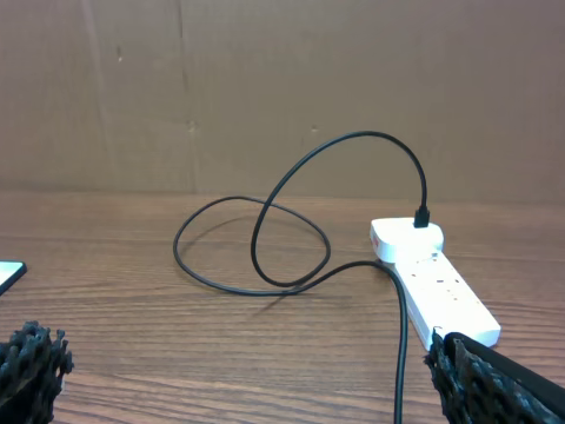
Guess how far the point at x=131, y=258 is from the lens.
That's 18.2 in.
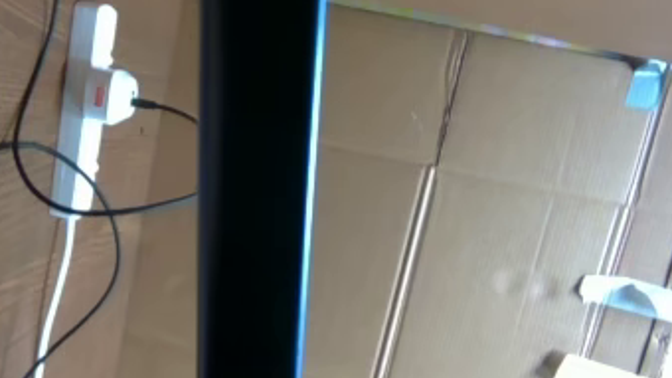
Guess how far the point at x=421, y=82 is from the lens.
That's 40.9 in.
